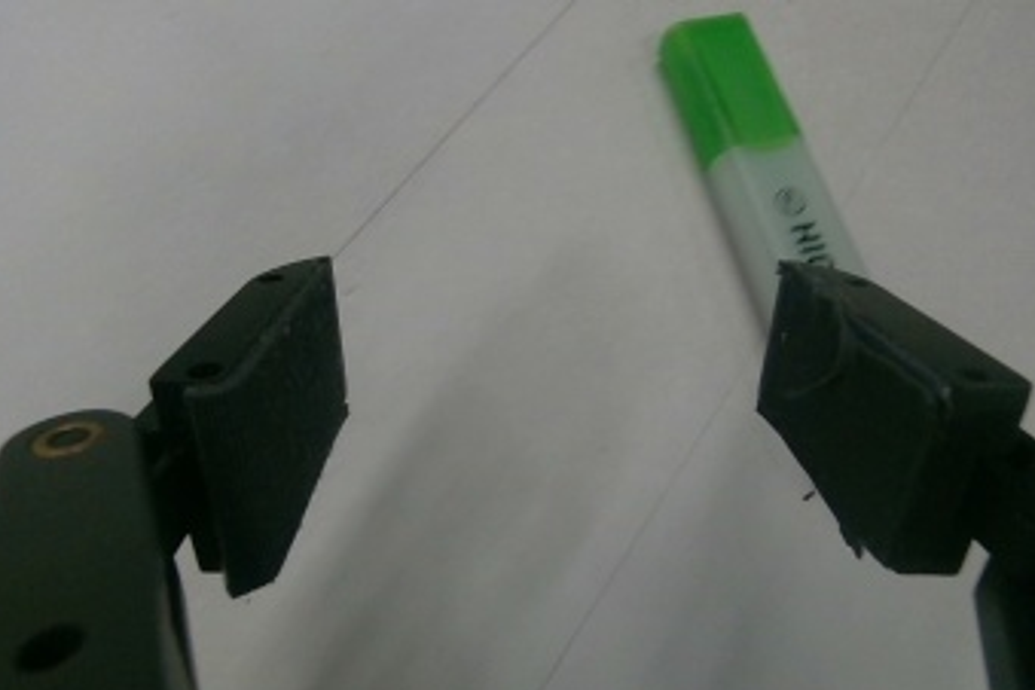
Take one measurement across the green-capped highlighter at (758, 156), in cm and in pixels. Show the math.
Physical span ≈ 2.4 cm
Endpoints: (708, 180), (802, 136)
Apparent span = √((802 - 708)² + (180 - 136)²) = 104 px
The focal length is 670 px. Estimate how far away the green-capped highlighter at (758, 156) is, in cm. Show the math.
Distance = focal length · physical span / apparent span = 670 · 2.4 / 104 = 15.5 cm
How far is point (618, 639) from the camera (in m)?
0.134
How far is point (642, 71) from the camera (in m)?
0.176
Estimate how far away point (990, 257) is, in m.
0.166
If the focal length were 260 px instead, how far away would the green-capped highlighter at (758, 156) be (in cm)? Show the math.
Distance = focal length · physical span / apparent span = 260 · 2.4 / 104 = 6.0 cm
